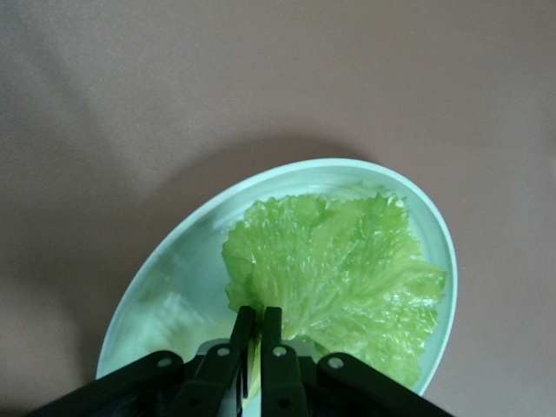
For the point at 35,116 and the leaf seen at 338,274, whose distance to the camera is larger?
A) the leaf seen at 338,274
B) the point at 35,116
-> A
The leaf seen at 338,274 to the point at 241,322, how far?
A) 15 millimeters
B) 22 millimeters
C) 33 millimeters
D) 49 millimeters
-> D
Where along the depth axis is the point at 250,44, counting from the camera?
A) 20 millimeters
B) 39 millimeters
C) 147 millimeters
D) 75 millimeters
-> C
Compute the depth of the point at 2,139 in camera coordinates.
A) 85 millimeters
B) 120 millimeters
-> B
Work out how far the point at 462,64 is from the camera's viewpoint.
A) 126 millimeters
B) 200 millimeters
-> B
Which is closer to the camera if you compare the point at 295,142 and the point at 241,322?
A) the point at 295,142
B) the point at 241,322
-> B
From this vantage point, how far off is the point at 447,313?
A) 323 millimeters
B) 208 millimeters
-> B
